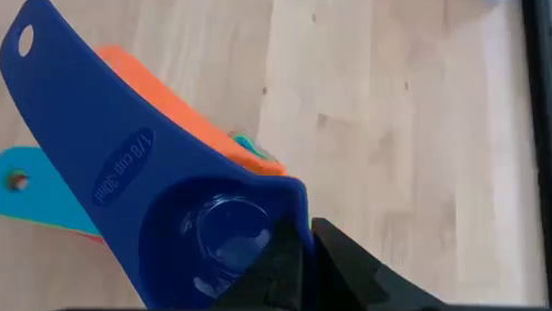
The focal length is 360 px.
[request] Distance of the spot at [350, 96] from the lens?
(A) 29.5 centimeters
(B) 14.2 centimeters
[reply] A
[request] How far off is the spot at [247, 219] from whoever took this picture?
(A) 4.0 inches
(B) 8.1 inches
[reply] A
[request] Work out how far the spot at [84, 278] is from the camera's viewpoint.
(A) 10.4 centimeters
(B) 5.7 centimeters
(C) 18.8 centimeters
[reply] C
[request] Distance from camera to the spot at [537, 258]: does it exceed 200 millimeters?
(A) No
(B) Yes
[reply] B
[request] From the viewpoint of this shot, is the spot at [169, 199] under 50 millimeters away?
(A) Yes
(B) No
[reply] B
